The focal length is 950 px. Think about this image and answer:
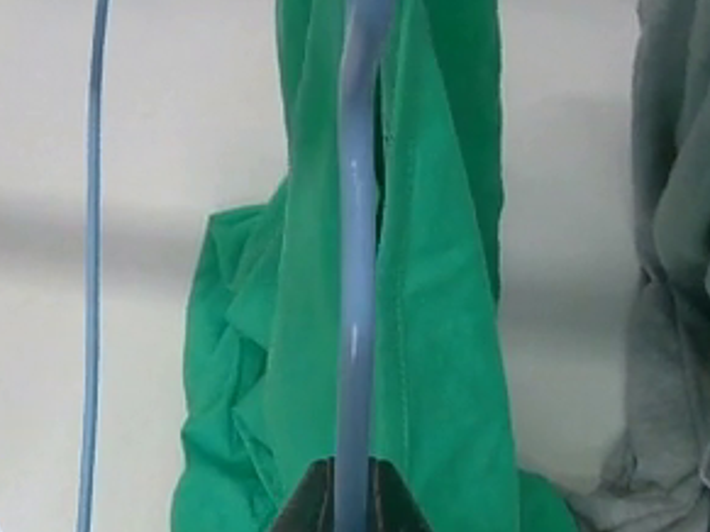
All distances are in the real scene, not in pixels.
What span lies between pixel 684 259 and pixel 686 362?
0.239 feet

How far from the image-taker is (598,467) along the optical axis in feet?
1.713

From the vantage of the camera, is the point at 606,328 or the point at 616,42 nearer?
the point at 606,328

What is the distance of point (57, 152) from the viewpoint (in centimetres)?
65.0

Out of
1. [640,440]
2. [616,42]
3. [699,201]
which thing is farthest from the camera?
[616,42]

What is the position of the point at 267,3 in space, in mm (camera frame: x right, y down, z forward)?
(-61, -179, 680)

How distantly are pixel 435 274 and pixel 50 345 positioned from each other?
42.3cm

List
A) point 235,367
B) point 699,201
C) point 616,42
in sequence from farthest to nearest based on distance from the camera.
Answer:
point 616,42
point 235,367
point 699,201

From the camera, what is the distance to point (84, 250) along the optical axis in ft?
2.024

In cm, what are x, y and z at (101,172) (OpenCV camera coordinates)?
(-16.8, -6.1, 63.9)

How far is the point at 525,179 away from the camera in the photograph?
0.602 metres

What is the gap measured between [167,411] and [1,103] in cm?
26.1

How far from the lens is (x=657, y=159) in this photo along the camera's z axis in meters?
0.470

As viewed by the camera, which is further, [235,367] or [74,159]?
[74,159]

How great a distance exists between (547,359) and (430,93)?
35.7 cm

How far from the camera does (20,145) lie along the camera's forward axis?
2.152 feet

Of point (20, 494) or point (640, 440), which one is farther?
point (20, 494)

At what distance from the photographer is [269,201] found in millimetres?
611

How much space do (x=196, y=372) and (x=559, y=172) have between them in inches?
10.05

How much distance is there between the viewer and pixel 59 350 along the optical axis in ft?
1.935

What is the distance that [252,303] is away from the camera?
54.3 centimetres

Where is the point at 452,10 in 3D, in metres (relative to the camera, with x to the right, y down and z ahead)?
(0.023, -0.059, 0.230)

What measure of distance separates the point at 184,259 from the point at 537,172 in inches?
8.99
